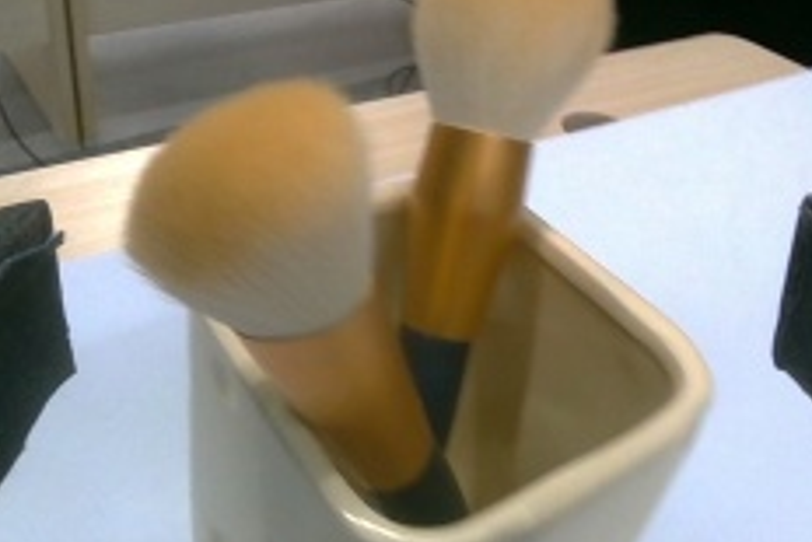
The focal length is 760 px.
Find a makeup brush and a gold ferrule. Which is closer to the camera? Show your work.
Makeup brush: pixel (253, 211), depth ≈ 8.5 cm
Gold ferrule: pixel (463, 208), depth ≈ 15.9 cm
Comparison: 8.5 < 15.9
Answer: makeup brush
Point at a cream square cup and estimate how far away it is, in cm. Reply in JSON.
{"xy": [586, 375], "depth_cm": 16.7}
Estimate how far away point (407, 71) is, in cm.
198.9
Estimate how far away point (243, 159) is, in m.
0.09
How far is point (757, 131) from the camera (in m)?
0.46
